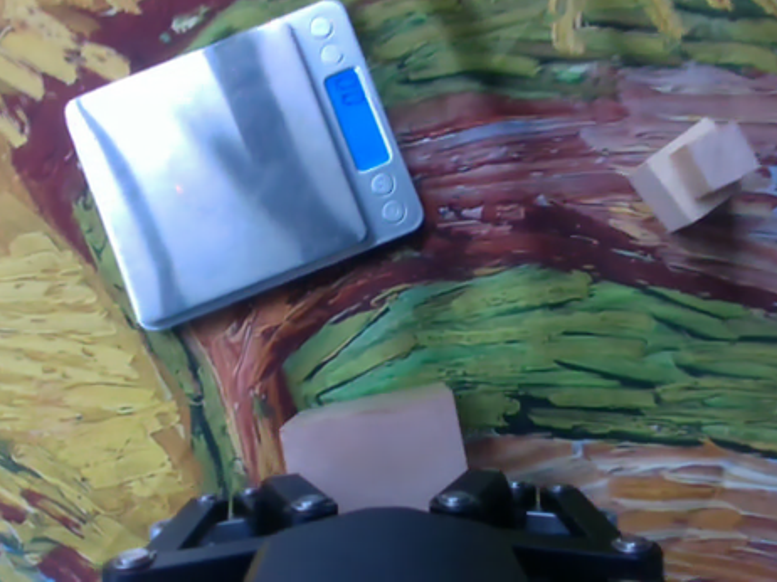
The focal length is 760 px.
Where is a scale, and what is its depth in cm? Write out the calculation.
Position in the image: (248, 177)
Edge pixels: (102, 220), (383, 111)
Size in pixels = sqrt((383 - 102)**2 + (220 - 111)**2) = 301 px
Real size ~ 12.6 cm
Depth = focal length * real size / size in pixels = 760 * 12.6 / 301 = 31.8 cm
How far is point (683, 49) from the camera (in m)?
0.323
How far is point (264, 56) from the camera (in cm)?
32.0
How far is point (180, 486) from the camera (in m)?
0.314
